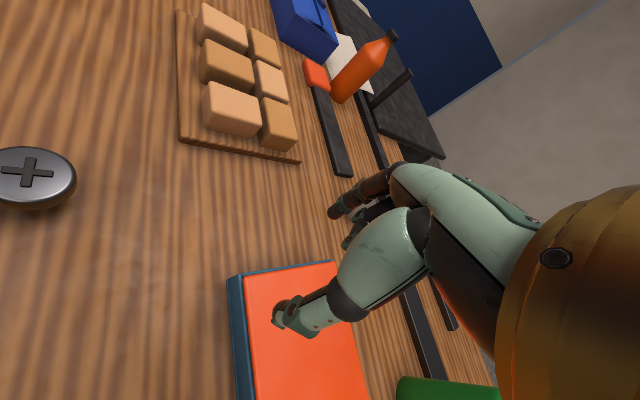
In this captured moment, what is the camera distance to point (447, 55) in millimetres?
2997

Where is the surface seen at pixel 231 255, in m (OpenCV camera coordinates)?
(-0.123, 0.077, 0.324)

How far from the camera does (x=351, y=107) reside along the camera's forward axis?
2.492 ft

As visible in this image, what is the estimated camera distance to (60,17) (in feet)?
1.00

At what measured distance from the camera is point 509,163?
3.40 metres

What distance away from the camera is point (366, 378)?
38.5cm

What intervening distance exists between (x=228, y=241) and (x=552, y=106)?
444.5 centimetres

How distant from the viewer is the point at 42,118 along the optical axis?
25.3cm

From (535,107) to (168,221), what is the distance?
4.51m

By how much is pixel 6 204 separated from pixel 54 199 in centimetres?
2.7

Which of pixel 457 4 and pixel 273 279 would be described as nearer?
pixel 273 279

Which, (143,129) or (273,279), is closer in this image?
(273,279)

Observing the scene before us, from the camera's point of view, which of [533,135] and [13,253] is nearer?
[13,253]

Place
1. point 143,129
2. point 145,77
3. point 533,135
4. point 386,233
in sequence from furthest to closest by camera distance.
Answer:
point 533,135, point 145,77, point 143,129, point 386,233

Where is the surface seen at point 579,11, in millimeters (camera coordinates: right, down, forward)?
(3165, -2299, 2836)

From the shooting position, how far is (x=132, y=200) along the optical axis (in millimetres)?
276

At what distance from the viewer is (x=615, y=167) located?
2.68 meters

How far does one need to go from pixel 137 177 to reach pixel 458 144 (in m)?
4.53

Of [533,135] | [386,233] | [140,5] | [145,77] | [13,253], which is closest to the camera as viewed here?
[386,233]

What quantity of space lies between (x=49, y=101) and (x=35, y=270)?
0.622 feet

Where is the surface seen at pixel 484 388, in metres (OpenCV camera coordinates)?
(0.238, 0.273, 0.336)

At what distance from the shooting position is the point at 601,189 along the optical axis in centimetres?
274.7

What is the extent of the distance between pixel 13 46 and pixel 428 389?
71.8 centimetres
